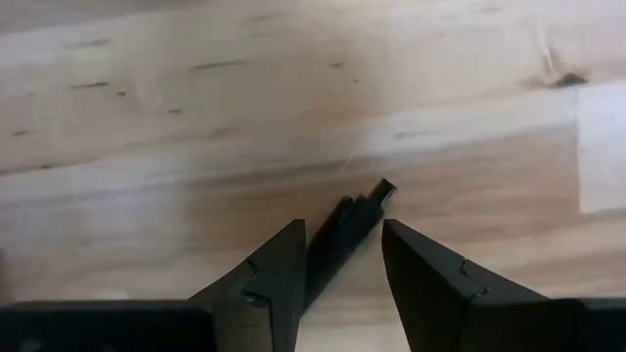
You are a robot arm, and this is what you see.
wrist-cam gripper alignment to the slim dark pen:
Right 0.2 cm and up 0.1 cm.
